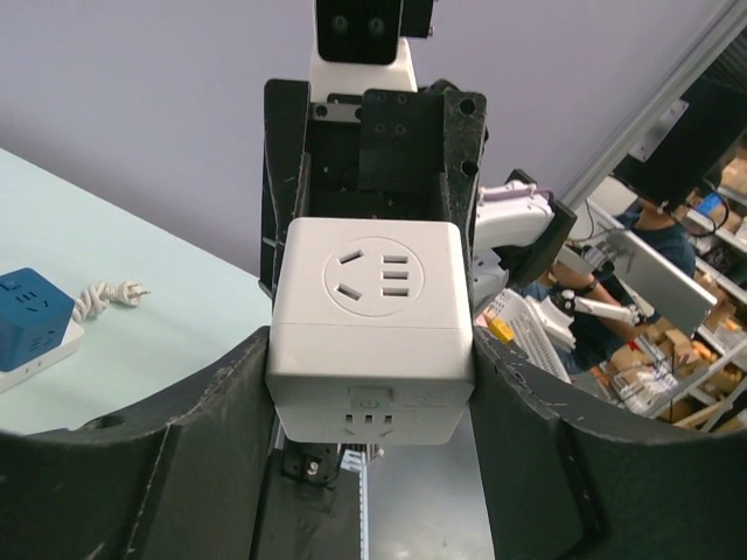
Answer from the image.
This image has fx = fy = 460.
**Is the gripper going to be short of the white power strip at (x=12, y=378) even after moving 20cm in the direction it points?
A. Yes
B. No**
B

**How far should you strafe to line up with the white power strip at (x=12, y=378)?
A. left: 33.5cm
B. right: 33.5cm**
A

